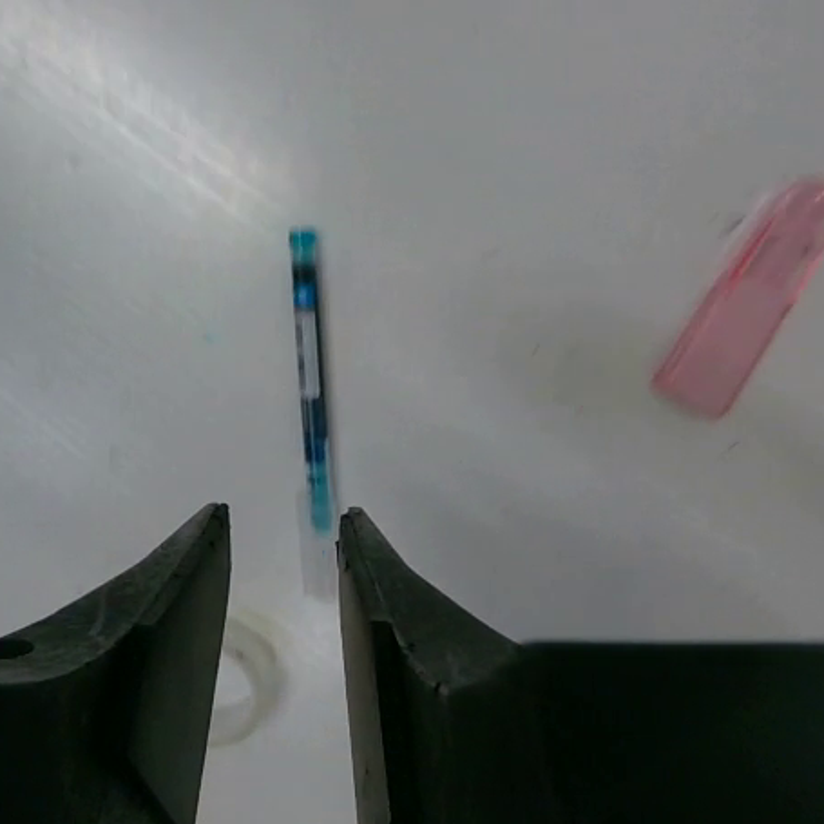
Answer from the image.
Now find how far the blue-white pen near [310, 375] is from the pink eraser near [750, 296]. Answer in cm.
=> around 15.7 centimetres
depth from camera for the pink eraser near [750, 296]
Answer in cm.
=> around 24.5 centimetres
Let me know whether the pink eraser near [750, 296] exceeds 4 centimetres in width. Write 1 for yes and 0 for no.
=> 0
